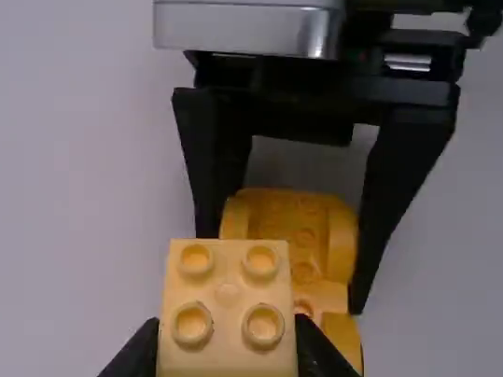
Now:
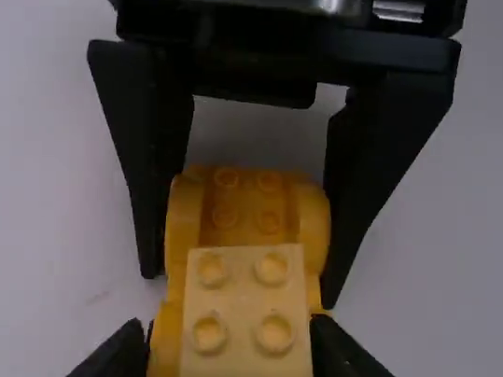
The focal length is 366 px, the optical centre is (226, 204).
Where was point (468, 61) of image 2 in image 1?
[478, 96]
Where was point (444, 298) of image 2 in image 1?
[454, 325]
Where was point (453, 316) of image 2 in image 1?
[462, 343]
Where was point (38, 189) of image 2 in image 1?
[89, 229]
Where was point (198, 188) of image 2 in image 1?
moved
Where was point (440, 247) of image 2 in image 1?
[450, 277]
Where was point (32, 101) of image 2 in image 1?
[81, 150]
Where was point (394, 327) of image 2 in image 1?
[406, 352]
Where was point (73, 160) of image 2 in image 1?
[117, 202]
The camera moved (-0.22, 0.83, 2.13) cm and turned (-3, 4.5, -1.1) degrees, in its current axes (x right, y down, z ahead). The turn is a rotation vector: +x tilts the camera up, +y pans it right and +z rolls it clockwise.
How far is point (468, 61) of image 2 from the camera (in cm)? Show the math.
Same point in image 1: (478, 96)
Lens distortion: small
With the camera's turn undone = (478, 96) rotated by (3, -4.5, 1.1) degrees = (443, 85)
Disparity in x = 443 - 468 = -25 px
Pixels from centre = 443 - 226 = 217 px
Depth = (focal length * move right - pixels from centre * move ahead) / disparity = (366 * (-0.22) - 217 * 2.13) / (-25) = (-80.52 - 462.21) / (-25) = -542.73 / (-25) = 21.7 cm
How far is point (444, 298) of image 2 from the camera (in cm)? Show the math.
Same point in image 1: (454, 325)
Lens distortion: small
With the camera's turn undone = (454, 325) rotated by (3, -4.5, 1.1) degrees = (411, 303)
Disparity in x = 411 - 444 = -33 px
Pixels from centre = 411 - 226 = 185 px
Depth = (focal length * move right - pixels from centre * move ahead) / disparity = (366 * (-0.22) - 185 * 2.13) / (-33) = (-80.52 - 394.05) / (-33) = -474.57 / (-33) = 14.4 cm
